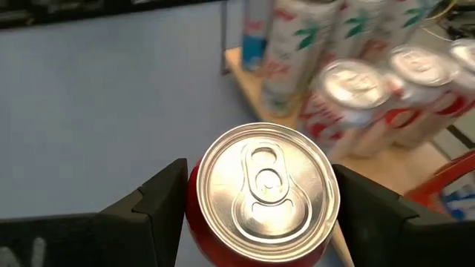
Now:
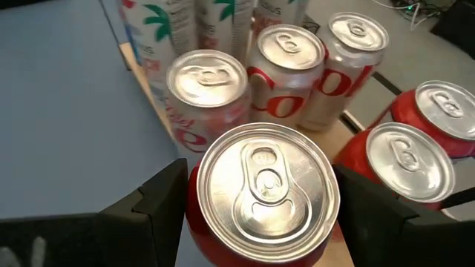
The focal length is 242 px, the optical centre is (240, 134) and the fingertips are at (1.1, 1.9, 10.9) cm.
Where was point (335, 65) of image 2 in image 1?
[456, 87]
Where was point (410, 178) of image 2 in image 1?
out of view
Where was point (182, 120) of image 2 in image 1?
[329, 116]
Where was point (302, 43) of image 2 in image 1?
[428, 63]
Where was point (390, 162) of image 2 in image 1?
out of view
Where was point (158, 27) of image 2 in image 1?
[304, 38]
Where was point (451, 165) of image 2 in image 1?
out of view
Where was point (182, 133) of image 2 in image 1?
[322, 128]
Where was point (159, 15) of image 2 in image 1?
[310, 28]
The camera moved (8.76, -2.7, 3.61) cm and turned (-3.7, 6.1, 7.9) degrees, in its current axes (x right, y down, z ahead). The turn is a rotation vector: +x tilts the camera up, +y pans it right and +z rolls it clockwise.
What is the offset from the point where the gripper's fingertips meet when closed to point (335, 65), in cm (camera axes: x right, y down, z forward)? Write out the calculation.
Same point in image 1: (456, 87)
Lens distortion: small
Without the rotation = (456, 87) rotated by (3.7, -6.1, -7.9) degrees = (408, 49)
Parallax in x = 408 - 335 = 73 px
Pixels from centre = 408 - 240 = 168 px
Depth = (focal length × move right - pixels from centre × move ahead) / parallax = (242 × 8.76 - 168 × 3.61) / 73 = (2119.92 - 606.48) / 73 = 1513.44 / 73 = 20.7 cm
Right of the camera = (x - centre x) × depth / focal length = (335 - 240) × 20.7 / 242 = 8.1 cm
Down from the camera = (y - centre y) × depth / focal length = (65 - 134) × 20.7 / 242 = -5.9 cm
From the fingertips = (right, down, depth) - fingertips = (8.1, -5.9, 20.7) - (1.1, 1.9, 10.9) = (7.0, -7.8, 9.8) cm
Would closing now pinch that exact spot? no
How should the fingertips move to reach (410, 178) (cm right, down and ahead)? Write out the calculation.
Same point in image 1: out of view, so can't triangulate
Depth ≈ 13.7 cm
Right of the camera ≈ 9.8 cm
Down from the camera ≈ 2.5 cm
From the fingertips = (right, down, depth) - fingertips = (9.8, 2.5, 13.7) - (1.1, 1.9, 10.9) = (8.7, 0.6, 2.8) cm
Would closing now pinch that exact spot? no
